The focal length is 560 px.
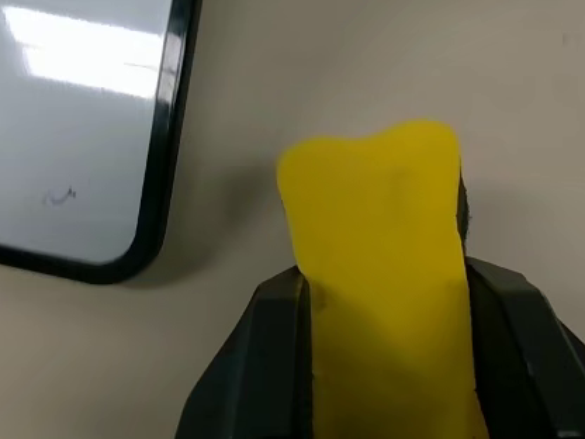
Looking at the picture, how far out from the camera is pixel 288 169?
3.84 inches

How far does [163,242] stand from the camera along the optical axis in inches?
5.01

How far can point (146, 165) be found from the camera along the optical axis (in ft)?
0.384

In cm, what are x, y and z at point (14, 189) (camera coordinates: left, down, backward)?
(5.8, -0.6, -12.1)

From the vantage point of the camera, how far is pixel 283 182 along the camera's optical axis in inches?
3.82

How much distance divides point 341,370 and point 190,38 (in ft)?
0.246

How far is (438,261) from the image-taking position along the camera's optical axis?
89 millimetres

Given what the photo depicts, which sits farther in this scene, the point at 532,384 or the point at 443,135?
the point at 443,135

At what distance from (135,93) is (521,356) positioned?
9.0cm

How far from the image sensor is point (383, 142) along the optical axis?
0.098 metres

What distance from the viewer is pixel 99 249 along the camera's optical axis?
4.60 inches

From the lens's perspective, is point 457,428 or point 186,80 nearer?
point 457,428

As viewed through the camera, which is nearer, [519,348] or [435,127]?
[519,348]

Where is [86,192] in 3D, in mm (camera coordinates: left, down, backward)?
(43, -6, -118)

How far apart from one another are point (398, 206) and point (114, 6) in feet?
0.242

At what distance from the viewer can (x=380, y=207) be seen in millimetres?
93

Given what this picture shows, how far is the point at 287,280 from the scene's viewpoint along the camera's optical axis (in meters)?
0.089

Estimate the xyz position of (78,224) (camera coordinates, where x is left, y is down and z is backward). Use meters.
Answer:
(0.044, 0.001, -0.118)
